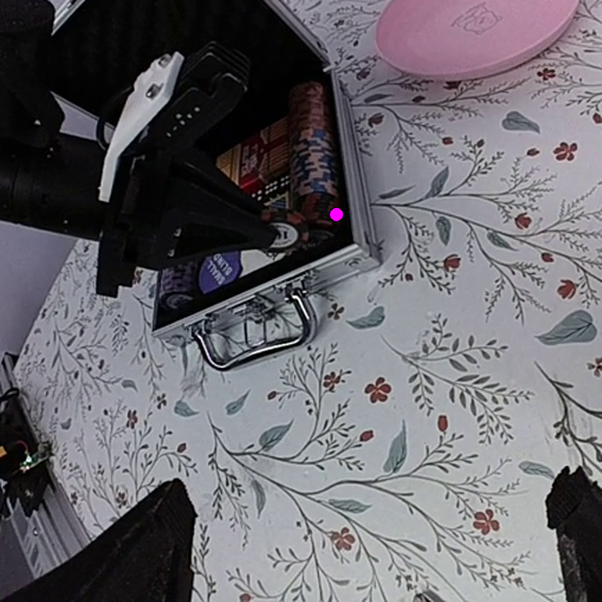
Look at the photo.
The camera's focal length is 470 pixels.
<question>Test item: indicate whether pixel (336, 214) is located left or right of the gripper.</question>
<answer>left</answer>
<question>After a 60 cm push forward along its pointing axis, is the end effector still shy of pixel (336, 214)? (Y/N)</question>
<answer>N</answer>
